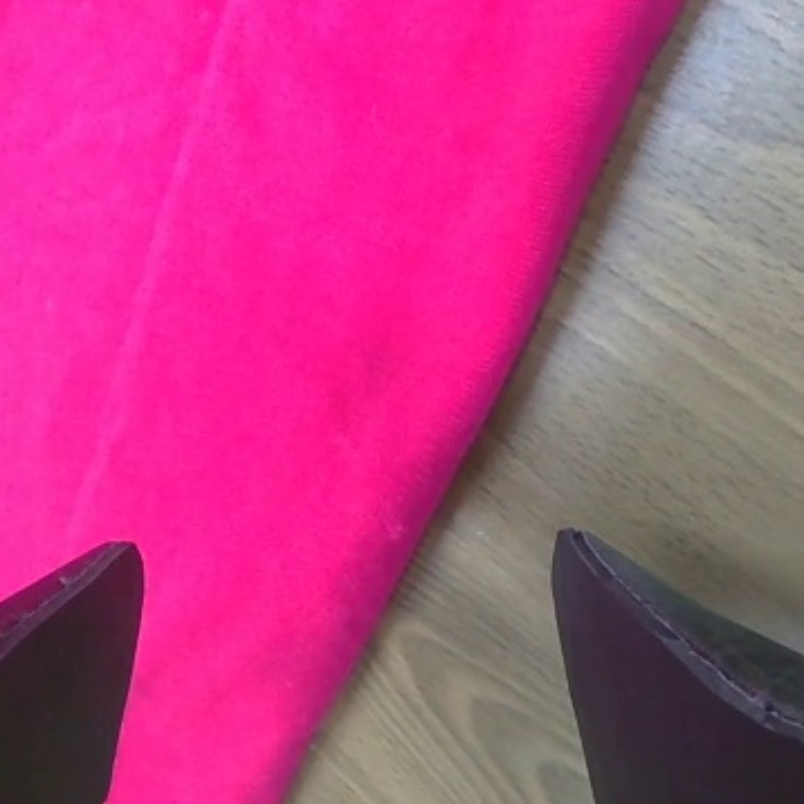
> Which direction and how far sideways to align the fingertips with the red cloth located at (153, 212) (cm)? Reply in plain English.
The side-to-side move that centers the gripper on the red cloth is 4.7 cm left.
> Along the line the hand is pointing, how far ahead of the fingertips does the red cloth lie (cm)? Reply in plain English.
Only counting the approach direction, the red cloth is forward of the fingertip plane by 9.5 cm.
